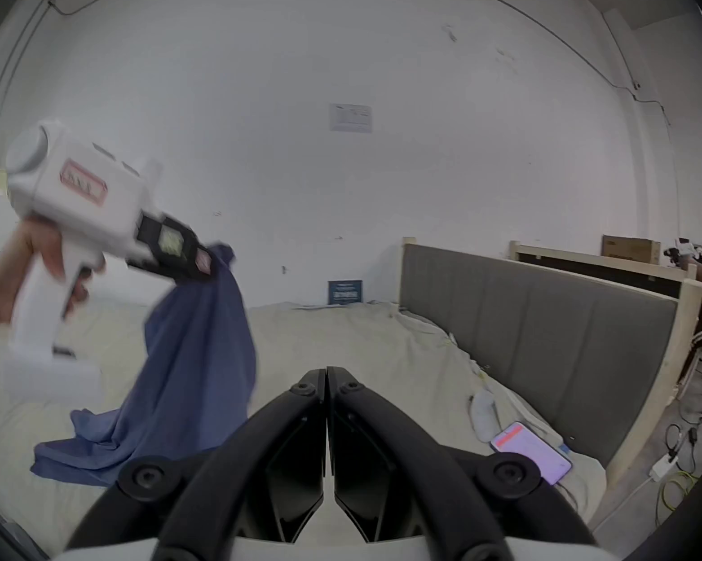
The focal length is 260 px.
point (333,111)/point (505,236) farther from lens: point (505,236)
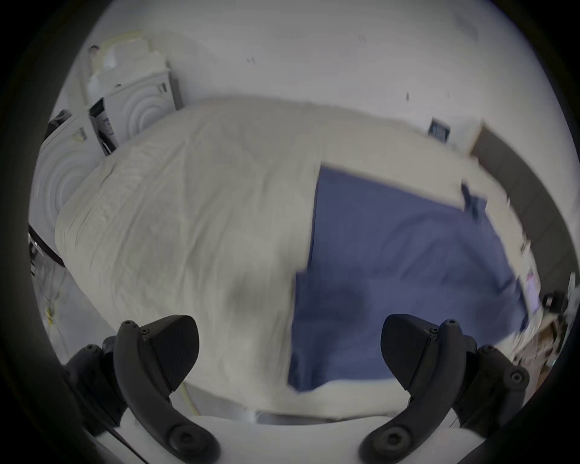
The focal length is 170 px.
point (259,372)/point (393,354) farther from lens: point (259,372)
